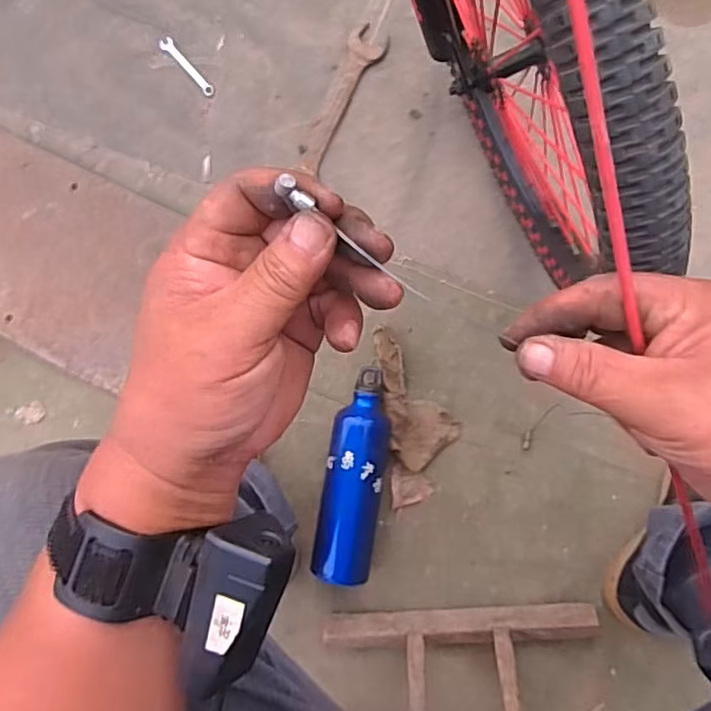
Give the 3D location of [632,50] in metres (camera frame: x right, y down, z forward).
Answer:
(0.136, -0.150, 0.277)

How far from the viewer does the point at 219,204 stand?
9.22 inches

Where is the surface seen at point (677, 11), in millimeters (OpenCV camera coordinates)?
(404, -432, 701)

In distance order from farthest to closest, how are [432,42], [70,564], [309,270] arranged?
[432,42], [70,564], [309,270]

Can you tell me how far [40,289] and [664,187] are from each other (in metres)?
0.804

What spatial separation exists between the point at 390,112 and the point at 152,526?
0.664 meters

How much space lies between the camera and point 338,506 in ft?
2.399

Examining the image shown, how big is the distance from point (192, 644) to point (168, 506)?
5.6 centimetres

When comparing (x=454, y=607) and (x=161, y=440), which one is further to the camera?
(x=454, y=607)

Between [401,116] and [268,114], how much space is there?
0.605 feet

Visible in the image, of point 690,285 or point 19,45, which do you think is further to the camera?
point 19,45

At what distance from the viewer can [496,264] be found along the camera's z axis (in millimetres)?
753

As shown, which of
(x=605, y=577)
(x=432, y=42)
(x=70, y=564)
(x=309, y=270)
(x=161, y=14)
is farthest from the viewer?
(x=161, y=14)

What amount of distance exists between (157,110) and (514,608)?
79.3 cm

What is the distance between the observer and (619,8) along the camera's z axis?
0.268 m

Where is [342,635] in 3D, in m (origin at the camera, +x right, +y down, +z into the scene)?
(-0.014, 0.326, 0.748)

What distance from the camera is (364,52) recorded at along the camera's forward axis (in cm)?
77.5

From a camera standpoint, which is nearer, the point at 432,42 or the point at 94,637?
the point at 94,637

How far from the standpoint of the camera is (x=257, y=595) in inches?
9.65

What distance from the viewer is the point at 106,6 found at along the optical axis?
2.672 feet

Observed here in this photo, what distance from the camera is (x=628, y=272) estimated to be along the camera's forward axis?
0.233 meters

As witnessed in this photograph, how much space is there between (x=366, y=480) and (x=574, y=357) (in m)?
0.498

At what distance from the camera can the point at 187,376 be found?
8.93 inches
